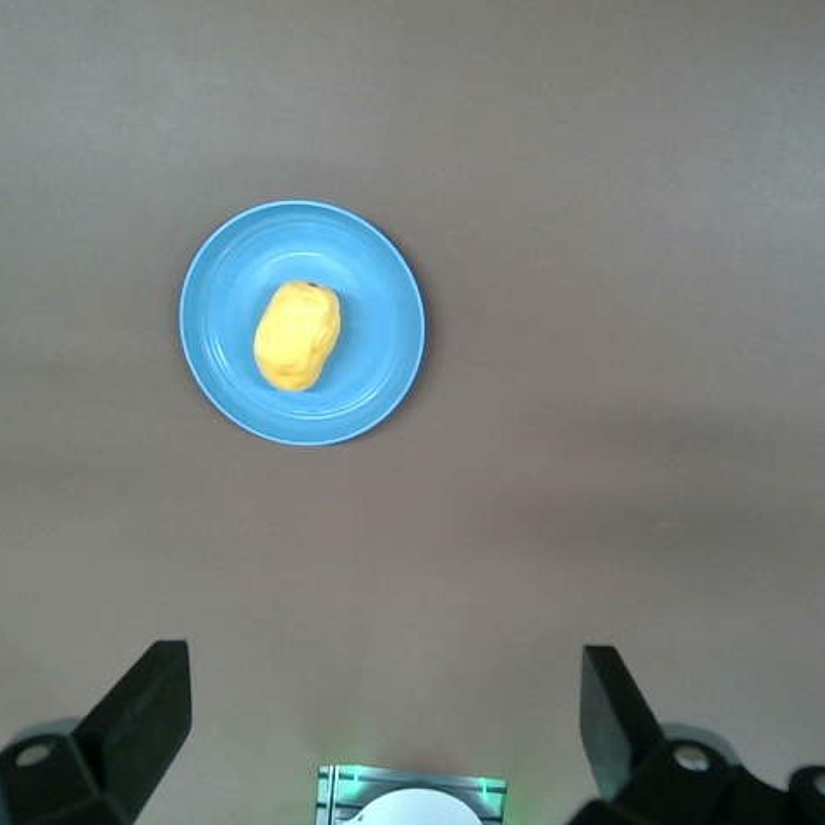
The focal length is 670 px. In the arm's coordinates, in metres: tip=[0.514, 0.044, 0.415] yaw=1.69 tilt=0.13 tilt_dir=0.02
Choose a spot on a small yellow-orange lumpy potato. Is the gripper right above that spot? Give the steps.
Small yellow-orange lumpy potato: pixel (299, 325)
Spot straight below the gripper: (423, 366)
Error right in the picture ≈ -0.093 m
Error up in the picture ≈ 0.042 m
Picture right, in the arm's axes = (cos(yaw), sin(yaw)) = (cos(1.69), sin(1.69)) = (-0.119, 0.993)
Picture up, in the arm's axes = (-sin(yaw), cos(yaw)) = (-0.993, -0.119)
Move = error right × picture right + error up × picture up = -0.093 × (-0.119, 0.993) + 0.042 × (-0.993, -0.119) = (-0.031, -0.097) m
Goal = tip + move = (0.514, 0.044) + (-0.031, -0.097) = (0.483, -0.053) m
Length of the move = √((-0.031)² + (-0.097)²) = 0.102 m
Lined up (within 0.02 m)? 0.102 ≥ 0.02, so no
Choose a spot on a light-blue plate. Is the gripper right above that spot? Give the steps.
Light-blue plate: pixel (284, 241)
Spot straight below the gripper: (423, 366)
Error right in the picture ≈ -0.111 m
Error up in the picture ≈ 0.106 m
Picture right, in the arm's axes = (cos(yaw), sin(yaw)) = (cos(1.69), sin(1.69)) = (-0.119, 0.993)
Picture up, in the arm's axes = (-sin(yaw), cos(yaw)) = (-0.993, -0.119)
Move = error right × picture right + error up × picture up = -0.111 × (-0.119, 0.993) + 0.106 × (-0.993, -0.119) = (-0.092, -0.123) m
Goal = tip + move = (0.514, 0.044) + (-0.092, -0.123) = (0.422, -0.079) m
Length of the move = √((-0.092)² + (-0.123)²) = 0.154 m
Lined up (within 0.02 m)? 0.154 ≥ 0.02, so no
